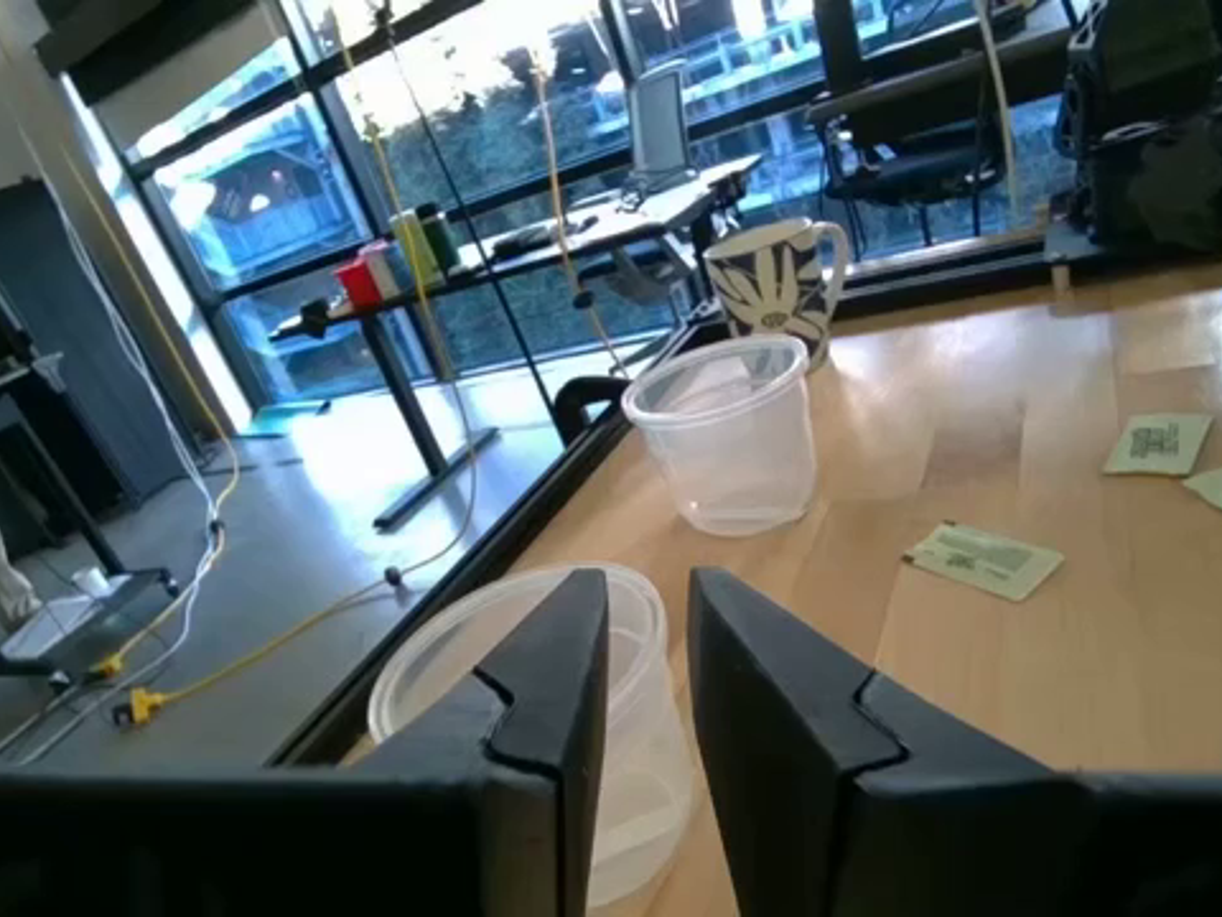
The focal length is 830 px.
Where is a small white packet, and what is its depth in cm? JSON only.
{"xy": [971, 556], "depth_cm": 37.5}
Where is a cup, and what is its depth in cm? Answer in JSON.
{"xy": [762, 263], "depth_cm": 60.8}
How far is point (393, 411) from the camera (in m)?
4.403
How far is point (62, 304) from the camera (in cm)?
402.2
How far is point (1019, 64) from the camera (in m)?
1.029
